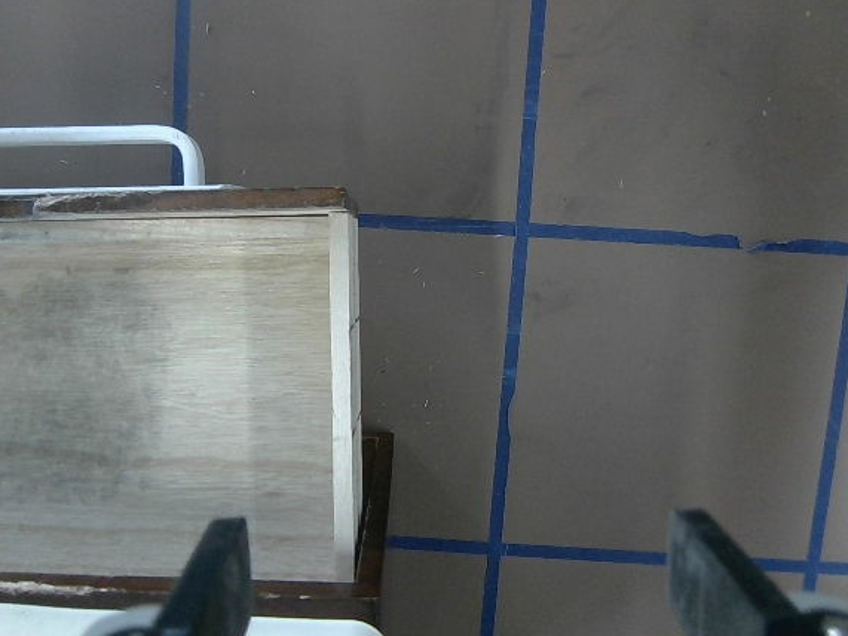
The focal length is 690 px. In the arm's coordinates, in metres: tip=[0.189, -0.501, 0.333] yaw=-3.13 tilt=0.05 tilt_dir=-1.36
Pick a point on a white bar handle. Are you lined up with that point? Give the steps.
White bar handle: pixel (48, 134)
Where the gripper would land: (428, 335)
Error right in the picture ≈ -0.184 m
Error up in the picture ≈ 0.124 m
Picture right, in the arm's axes = (cos(yaw), sin(yaw)) = (cos(-3.13), sin(-3.13)) = (-1.000, -0.012)
Picture up, in the arm's axes = (-sin(yaw), cos(yaw)) = (0.012, -1.000)
Move = error right * picture right + error up * picture up = -0.184 * (-1.000, -0.012) + 0.124 * (0.012, -1.000) = (0.185, -0.122) m
Goal = tip + move = (0.189, -0.501) + (0.185, -0.122) = (0.374, -0.623) m
Distance to move = sqrt(0.185^2 + (-0.122)^2) = 0.222 m
Lined up (within 0.02 m)? 0.222 >= 0.02, so no
